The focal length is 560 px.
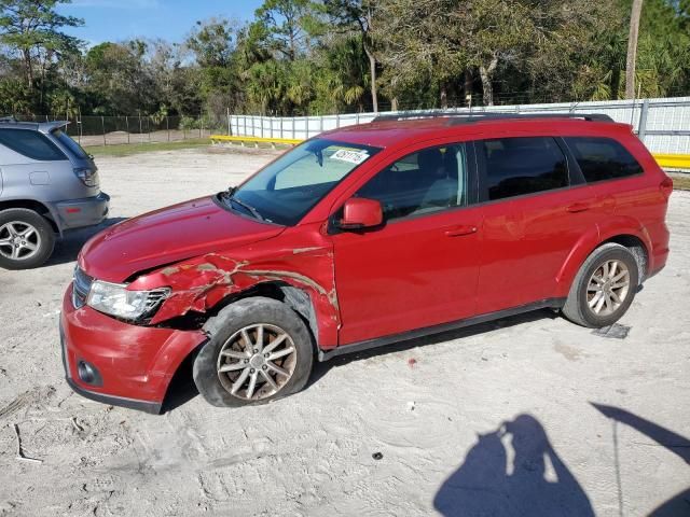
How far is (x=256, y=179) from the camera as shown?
4688 millimetres

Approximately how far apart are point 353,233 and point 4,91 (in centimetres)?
4628

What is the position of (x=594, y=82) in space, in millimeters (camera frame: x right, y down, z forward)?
(10887, -7689, 24594)

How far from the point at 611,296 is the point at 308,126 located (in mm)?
26527

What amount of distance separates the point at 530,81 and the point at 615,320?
82.9ft

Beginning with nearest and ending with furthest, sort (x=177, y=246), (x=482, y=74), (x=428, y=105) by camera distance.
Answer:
(x=177, y=246) → (x=482, y=74) → (x=428, y=105)

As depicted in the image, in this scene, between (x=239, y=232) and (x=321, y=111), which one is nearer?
(x=239, y=232)

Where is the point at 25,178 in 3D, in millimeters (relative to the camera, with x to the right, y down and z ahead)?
(-3719, -934, 6559)

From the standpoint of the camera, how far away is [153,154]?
26.4 metres

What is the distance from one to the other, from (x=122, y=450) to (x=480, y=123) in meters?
3.22

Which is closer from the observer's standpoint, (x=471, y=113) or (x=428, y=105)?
(x=471, y=113)

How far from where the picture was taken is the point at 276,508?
2.71 meters

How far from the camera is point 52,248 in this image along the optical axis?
6.83 meters

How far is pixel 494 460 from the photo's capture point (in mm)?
3047

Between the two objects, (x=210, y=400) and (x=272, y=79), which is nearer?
(x=210, y=400)

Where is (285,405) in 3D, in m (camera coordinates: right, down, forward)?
(-0.38, 0.94, 3.61)

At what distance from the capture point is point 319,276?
3.51m

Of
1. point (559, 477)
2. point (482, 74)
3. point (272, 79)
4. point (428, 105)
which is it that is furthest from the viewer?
point (272, 79)

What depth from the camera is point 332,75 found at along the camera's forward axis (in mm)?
34969

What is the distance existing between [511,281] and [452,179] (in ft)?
2.94

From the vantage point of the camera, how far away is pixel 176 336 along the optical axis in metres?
3.30

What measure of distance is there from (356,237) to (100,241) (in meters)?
1.77

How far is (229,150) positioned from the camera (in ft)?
94.7
